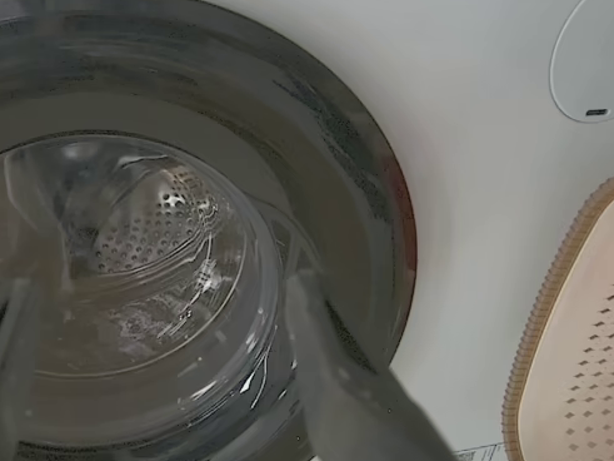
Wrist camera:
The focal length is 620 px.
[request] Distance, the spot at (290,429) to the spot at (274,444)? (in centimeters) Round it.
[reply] About 3 cm.
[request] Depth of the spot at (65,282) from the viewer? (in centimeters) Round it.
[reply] About 49 cm.
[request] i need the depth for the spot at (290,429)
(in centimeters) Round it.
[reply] About 56 cm.
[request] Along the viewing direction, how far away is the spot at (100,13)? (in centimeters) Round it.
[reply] About 35 cm.
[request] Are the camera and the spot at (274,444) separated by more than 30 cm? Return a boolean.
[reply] True
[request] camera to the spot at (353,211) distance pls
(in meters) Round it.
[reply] About 0.47 m.
